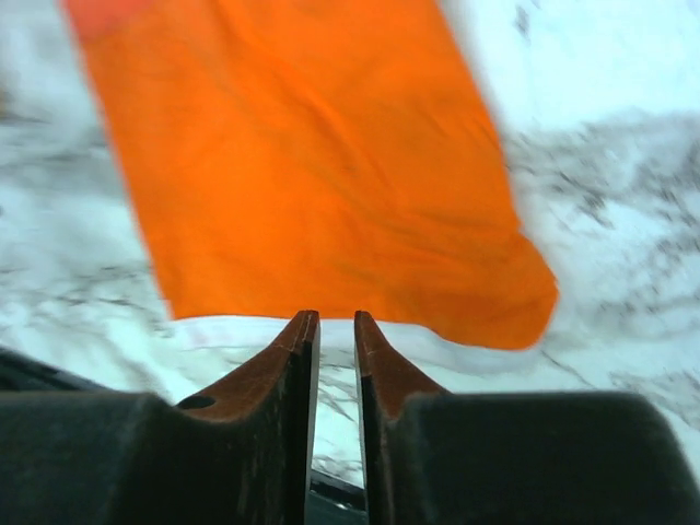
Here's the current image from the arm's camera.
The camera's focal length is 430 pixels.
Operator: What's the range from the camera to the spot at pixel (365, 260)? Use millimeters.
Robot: approx. 197 millimeters
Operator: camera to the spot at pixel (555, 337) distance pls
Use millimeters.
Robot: approx. 187 millimeters
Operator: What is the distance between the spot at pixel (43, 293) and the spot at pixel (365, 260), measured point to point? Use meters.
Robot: approx. 0.266 meters
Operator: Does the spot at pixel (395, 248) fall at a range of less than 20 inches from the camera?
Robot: yes
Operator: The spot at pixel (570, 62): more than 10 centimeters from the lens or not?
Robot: yes
